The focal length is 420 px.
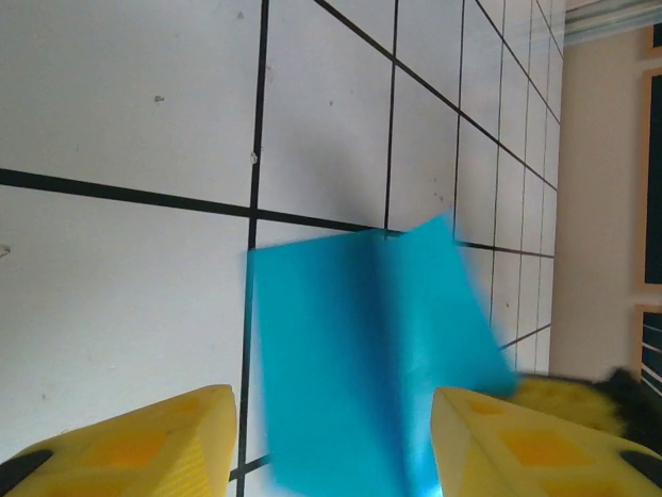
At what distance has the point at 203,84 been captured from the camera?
5.65 inches

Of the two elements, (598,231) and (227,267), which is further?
(598,231)

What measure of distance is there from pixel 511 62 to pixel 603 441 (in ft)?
1.464

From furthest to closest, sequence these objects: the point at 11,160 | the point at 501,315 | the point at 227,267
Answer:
the point at 501,315, the point at 227,267, the point at 11,160

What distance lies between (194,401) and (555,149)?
67.0 centimetres

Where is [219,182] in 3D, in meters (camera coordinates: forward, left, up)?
(0.150, 0.040, 0.023)

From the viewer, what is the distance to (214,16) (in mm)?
146

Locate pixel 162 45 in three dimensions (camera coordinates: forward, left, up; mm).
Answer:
(131, 53, 64)

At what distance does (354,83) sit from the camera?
21.4 cm

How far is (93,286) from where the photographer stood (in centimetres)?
11.7

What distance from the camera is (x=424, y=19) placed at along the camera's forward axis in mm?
273

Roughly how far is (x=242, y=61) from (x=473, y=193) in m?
0.249

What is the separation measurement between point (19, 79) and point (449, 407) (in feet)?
0.410

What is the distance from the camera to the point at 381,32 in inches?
9.16

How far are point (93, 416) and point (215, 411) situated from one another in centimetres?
6.3

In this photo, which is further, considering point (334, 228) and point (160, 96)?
point (334, 228)

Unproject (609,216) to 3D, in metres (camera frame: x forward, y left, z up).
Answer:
(0.639, -0.423, 0.048)

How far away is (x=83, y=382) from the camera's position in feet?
0.377

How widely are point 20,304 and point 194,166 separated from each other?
65mm

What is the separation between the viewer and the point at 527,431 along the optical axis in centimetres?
7.1

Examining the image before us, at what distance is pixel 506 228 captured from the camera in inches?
16.98

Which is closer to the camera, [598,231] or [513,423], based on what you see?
[513,423]

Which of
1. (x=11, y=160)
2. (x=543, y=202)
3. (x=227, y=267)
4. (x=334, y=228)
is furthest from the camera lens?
(x=543, y=202)
